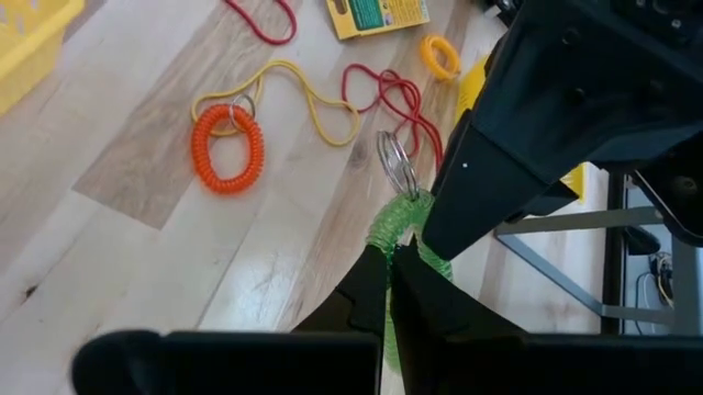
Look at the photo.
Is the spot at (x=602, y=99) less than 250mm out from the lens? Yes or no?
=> Yes
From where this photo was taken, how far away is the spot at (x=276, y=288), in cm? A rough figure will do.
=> 23cm
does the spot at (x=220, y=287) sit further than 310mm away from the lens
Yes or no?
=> No
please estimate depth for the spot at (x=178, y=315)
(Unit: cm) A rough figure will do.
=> 20cm
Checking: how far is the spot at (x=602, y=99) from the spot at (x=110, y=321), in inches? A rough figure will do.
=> 9in
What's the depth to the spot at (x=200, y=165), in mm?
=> 210mm
